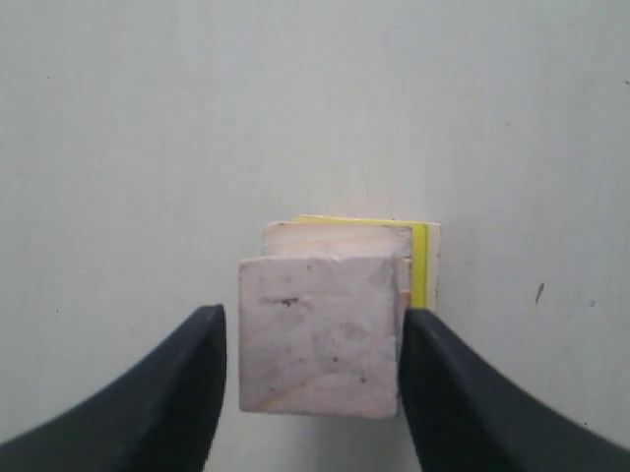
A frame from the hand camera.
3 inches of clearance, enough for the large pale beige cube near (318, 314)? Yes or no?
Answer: Yes.
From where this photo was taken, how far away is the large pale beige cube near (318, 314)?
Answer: Approximately 11.6 centimetres.
